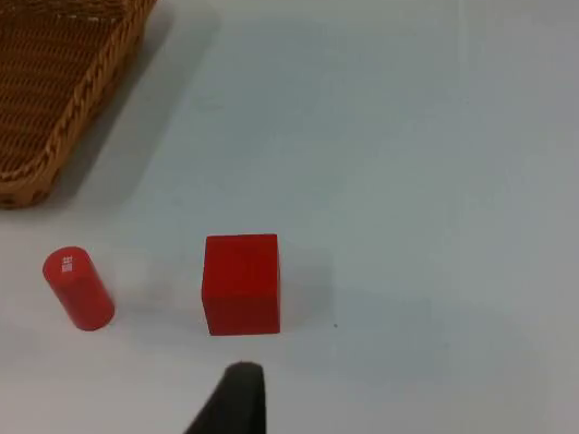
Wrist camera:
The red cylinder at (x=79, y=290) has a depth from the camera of 41.2 cm.
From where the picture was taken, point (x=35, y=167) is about 48.9 cm away.
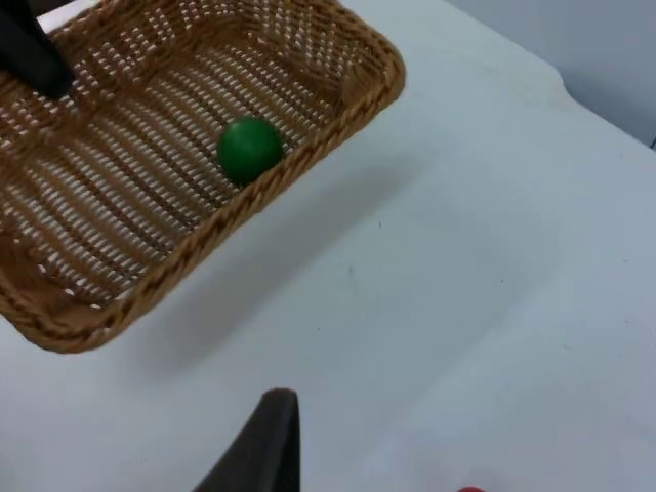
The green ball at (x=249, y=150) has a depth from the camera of 43.2 cm.
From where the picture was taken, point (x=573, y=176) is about 62.4 cm away.
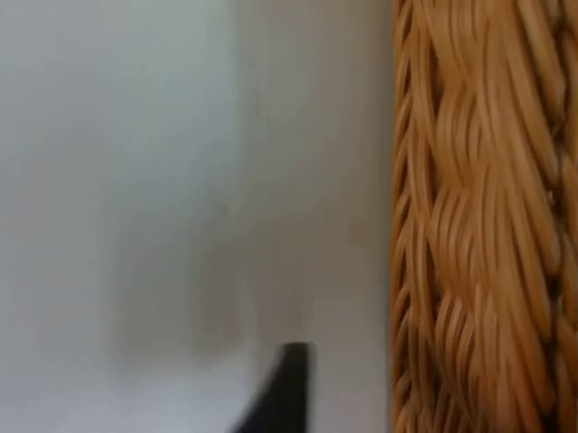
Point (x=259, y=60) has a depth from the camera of 14.2 cm.
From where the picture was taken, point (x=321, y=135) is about 15.2 cm away.
